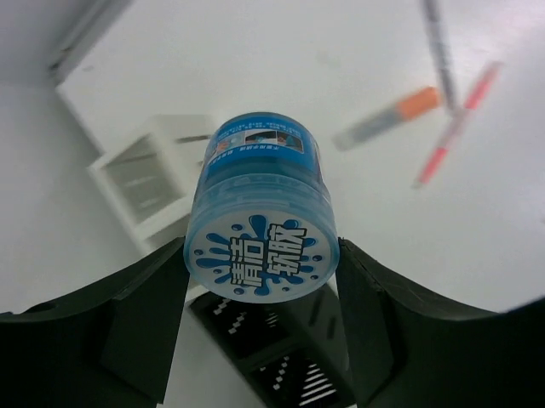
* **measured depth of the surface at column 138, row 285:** 92 millimeters
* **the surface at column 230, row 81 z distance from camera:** 438 millimeters
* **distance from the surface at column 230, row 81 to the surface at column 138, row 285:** 394 millimeters
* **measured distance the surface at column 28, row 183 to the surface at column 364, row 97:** 485 millimeters
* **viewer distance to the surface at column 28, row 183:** 483 millimeters
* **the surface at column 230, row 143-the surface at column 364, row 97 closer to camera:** the surface at column 230, row 143
